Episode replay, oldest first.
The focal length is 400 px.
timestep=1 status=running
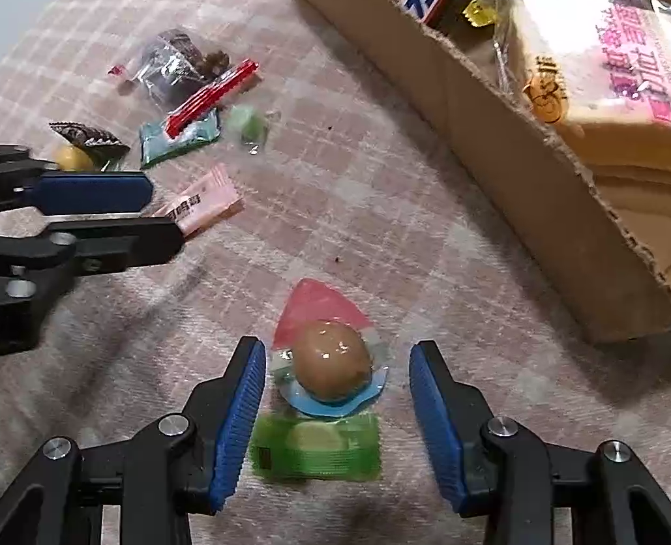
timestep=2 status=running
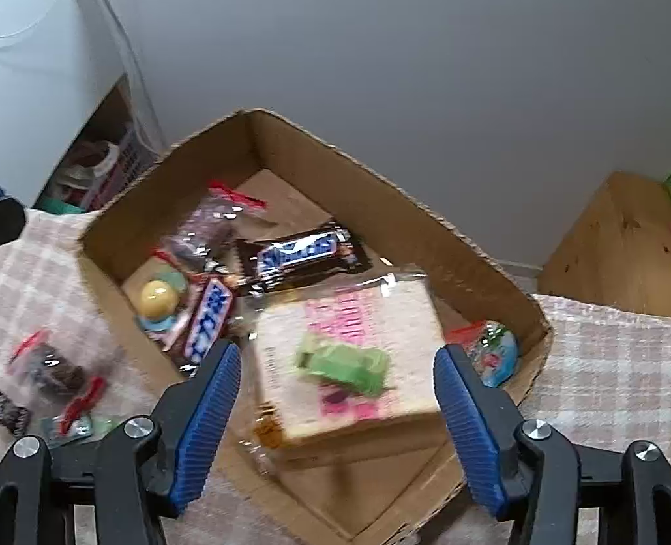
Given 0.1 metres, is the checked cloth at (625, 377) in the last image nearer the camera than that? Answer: no
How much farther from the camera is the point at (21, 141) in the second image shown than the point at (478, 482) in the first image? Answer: 0.370 metres
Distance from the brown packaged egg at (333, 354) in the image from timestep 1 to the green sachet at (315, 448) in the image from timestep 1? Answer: about 0.035 metres
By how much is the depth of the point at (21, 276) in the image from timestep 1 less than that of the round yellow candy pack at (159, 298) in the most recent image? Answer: 0.157 metres
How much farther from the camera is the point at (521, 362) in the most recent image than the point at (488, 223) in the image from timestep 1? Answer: 0.066 metres
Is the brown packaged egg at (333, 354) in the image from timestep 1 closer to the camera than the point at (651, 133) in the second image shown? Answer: yes
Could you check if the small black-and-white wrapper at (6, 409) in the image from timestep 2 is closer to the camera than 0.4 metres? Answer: yes
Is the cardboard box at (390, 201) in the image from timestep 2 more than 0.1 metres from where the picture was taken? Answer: yes
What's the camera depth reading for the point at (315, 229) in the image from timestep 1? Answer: about 0.158 metres
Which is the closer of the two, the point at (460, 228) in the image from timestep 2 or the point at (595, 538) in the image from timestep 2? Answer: the point at (595, 538) in the image from timestep 2
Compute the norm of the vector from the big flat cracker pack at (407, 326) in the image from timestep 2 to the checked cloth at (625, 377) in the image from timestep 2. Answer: about 0.178 metres
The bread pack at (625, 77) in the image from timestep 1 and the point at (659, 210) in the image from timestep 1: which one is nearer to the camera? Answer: the bread pack at (625, 77) in the image from timestep 1
